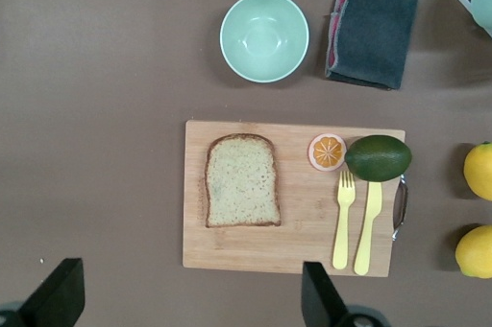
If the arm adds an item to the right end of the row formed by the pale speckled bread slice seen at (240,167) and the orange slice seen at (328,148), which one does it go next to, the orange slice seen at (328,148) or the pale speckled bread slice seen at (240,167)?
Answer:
the orange slice
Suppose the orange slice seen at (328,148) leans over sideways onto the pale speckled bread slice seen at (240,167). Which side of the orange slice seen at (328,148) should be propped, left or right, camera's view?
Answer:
left
